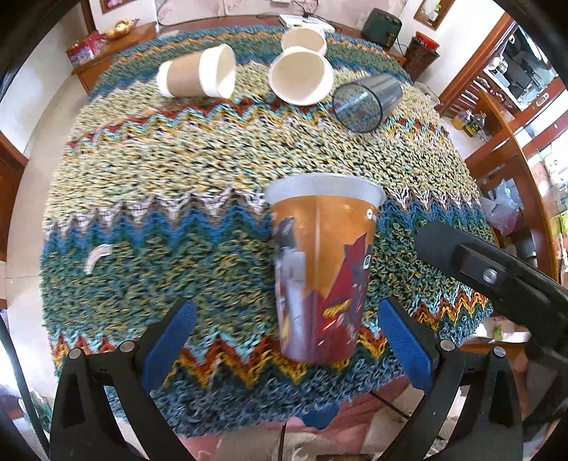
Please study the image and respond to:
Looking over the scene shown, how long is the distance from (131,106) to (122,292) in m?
0.251

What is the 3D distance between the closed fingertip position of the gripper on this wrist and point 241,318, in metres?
0.060

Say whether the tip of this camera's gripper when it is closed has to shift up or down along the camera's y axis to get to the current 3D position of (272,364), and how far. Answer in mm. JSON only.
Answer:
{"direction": "down", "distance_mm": 74}

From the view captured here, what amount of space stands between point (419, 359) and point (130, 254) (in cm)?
22.4

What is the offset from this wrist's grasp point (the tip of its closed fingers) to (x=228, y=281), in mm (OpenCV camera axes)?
(-47, 3, 45)

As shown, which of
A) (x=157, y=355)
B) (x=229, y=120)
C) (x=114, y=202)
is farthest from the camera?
(x=229, y=120)

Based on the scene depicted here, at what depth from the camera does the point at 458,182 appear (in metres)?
0.258

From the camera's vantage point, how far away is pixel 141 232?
0.174m

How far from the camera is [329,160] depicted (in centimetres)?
22.2

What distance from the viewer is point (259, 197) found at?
20.1cm

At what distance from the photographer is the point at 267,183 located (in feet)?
0.672

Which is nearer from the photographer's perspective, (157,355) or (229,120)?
(157,355)

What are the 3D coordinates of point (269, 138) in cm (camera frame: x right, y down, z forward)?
(-1.7, -10.7, 22.0)

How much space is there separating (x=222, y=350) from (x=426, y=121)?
44.8 cm

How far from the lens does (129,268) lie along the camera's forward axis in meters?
0.163

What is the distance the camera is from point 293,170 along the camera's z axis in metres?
0.213

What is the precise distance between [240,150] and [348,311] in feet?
0.597

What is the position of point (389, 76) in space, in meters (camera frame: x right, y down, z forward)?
(0.148, -0.227, 0.219)

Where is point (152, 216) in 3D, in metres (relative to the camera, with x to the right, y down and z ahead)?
(-0.125, -0.019, 0.180)

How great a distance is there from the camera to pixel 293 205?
0.427ft

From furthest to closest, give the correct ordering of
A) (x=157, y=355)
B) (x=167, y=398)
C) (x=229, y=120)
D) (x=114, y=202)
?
1. (x=229, y=120)
2. (x=114, y=202)
3. (x=167, y=398)
4. (x=157, y=355)

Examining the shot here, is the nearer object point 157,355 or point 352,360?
point 157,355

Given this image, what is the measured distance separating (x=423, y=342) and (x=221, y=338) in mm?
151

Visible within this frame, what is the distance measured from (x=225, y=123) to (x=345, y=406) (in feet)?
1.060

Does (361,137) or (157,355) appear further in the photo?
(361,137)

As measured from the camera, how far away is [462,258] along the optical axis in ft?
0.207

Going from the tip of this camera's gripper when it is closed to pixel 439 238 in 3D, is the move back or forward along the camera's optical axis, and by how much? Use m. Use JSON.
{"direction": "back", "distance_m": 0.056}
